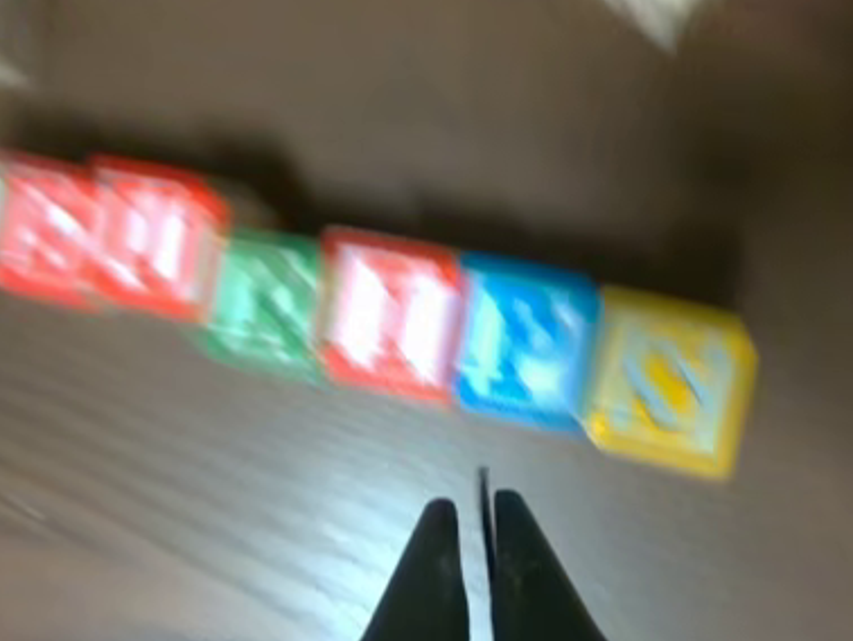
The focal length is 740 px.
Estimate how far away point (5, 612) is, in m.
0.214
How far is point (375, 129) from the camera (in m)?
0.191
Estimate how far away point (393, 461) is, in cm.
19.2
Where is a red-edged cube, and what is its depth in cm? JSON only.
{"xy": [398, 294], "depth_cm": 15.9}
